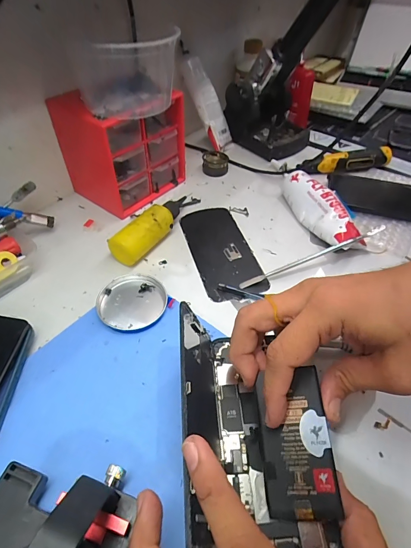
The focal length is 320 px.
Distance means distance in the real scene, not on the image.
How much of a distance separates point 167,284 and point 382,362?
0.687 feet

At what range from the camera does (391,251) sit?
1.216 feet

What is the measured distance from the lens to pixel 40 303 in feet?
1.058

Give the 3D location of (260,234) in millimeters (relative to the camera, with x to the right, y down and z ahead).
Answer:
(69, -49, 396)

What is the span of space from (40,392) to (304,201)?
0.348 metres

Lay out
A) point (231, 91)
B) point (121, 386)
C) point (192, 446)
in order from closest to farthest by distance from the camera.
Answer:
point (192, 446) < point (121, 386) < point (231, 91)

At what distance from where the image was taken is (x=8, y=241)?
1.083 ft

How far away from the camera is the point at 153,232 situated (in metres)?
0.355

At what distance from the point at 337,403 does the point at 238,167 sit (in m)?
0.381

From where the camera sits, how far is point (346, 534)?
18.3 cm

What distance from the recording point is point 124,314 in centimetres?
30.4

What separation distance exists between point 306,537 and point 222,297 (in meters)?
0.195

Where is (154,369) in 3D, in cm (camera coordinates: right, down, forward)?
(-4.2, 8.0, 26.7)

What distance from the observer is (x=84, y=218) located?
412 millimetres

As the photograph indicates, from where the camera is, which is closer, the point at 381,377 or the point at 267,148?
the point at 381,377

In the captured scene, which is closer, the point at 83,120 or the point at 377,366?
the point at 377,366

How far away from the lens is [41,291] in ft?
1.089

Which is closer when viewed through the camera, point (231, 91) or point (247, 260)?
point (247, 260)

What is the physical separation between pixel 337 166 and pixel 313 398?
1.243 feet

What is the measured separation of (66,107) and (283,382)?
1.160 feet

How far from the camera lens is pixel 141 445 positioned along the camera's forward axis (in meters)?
0.229

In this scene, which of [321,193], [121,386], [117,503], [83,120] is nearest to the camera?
[117,503]

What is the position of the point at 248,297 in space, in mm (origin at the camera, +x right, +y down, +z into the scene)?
(44, 23, 325)
